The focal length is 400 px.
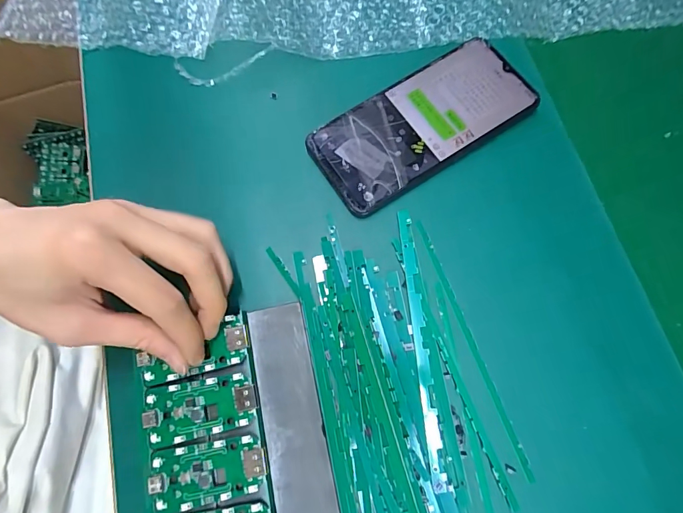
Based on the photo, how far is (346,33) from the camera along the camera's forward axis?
1.025ft

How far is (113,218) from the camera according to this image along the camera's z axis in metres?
0.195

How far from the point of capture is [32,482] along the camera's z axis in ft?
0.980

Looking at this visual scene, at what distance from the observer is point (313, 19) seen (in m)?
0.316

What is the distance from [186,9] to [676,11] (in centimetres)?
40.1

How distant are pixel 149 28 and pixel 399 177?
0.236 metres

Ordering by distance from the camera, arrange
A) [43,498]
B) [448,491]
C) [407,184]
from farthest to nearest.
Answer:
1. [43,498]
2. [407,184]
3. [448,491]

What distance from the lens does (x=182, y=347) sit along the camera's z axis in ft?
0.702

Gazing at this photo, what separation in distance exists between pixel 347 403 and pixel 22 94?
2.657ft

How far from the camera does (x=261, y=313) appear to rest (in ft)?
0.815

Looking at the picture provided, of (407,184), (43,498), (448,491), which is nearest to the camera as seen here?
(448,491)

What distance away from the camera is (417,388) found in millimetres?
240

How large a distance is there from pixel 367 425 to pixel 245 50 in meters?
0.268

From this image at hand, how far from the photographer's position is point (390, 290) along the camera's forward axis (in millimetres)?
258

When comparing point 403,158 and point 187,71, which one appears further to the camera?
point 187,71

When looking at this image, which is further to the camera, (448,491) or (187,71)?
(187,71)

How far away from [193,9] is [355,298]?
0.276m

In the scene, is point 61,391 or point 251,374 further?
point 61,391

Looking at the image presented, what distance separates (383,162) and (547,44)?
0.178 meters

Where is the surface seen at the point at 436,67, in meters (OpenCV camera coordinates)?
(0.070, -0.140, 0.295)

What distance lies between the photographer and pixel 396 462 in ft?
0.740

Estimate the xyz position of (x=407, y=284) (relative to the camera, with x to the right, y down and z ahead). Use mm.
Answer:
(42, 18, 256)

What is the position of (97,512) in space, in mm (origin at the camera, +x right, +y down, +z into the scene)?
(-211, 222, 346)
